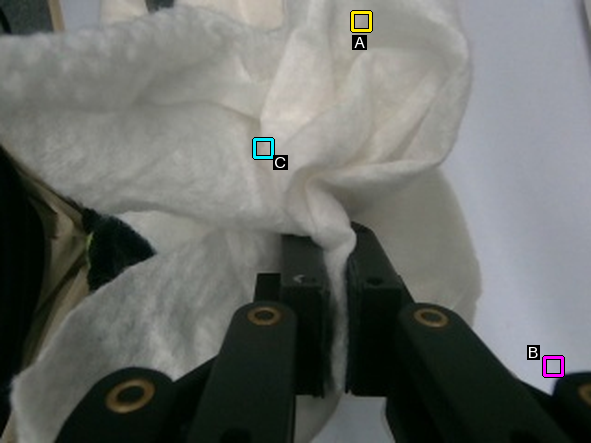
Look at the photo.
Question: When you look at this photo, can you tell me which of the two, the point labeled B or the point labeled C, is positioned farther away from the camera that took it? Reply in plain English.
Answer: It's the point labeled B.

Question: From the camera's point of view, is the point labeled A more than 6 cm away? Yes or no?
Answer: yes

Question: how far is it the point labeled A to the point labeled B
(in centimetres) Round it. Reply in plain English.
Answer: Just about 22 cm.

